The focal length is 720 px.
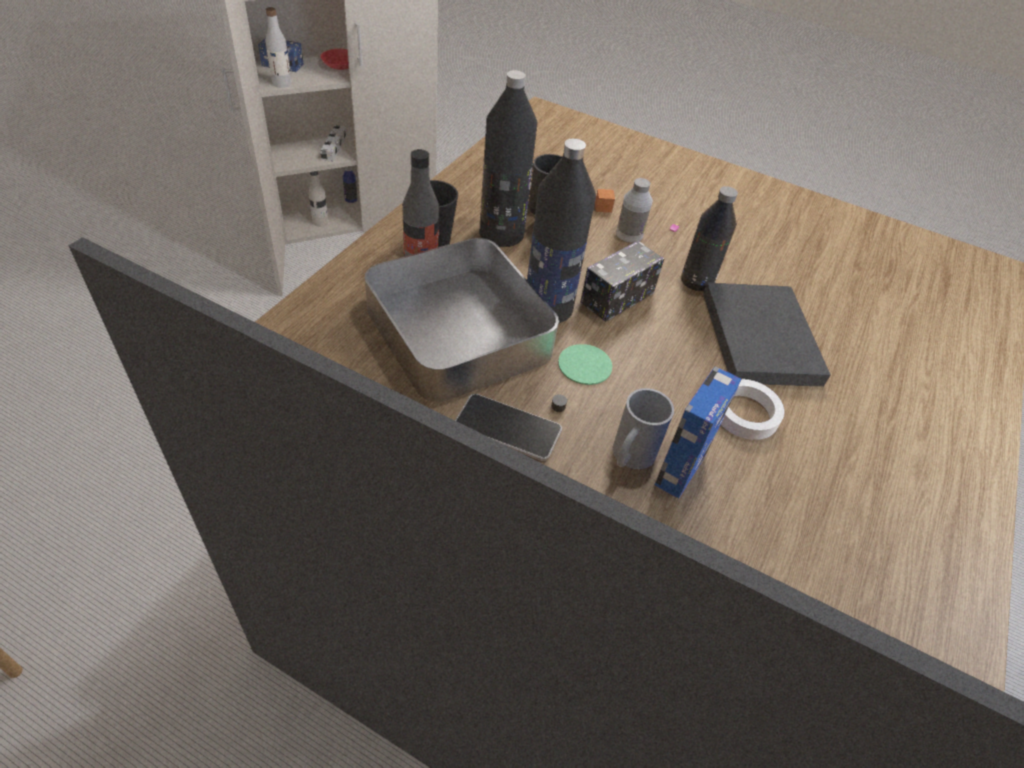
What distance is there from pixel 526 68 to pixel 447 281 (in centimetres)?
308.0

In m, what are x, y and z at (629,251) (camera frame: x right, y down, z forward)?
(0.205, -0.231, 1.256)

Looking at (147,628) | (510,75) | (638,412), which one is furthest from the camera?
(147,628)

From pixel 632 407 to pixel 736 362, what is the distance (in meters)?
0.244

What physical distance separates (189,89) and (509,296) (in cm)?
297.8

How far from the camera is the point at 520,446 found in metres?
1.037

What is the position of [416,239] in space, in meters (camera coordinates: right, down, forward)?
(-0.161, -0.243, 1.211)

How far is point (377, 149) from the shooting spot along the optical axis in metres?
2.593

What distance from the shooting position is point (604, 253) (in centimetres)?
137.7

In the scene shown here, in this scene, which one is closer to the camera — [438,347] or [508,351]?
[508,351]

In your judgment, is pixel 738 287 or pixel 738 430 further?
pixel 738 287

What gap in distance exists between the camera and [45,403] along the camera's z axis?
7.019 feet

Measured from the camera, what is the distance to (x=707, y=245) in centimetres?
125.2

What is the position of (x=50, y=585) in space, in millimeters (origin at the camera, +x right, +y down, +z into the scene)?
(-1136, 496, 1770)

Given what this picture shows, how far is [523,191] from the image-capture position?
128.8 centimetres

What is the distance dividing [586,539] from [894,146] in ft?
12.489

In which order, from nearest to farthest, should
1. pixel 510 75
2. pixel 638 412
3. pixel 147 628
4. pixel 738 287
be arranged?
pixel 638 412 < pixel 510 75 < pixel 738 287 < pixel 147 628

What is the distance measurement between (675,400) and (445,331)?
38.9cm

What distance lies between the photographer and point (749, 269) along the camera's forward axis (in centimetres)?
138.3

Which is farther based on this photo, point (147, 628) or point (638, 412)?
point (147, 628)

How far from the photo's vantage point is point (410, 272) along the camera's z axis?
1230 mm

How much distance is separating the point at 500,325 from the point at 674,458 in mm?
397

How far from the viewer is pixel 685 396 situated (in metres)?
1.143
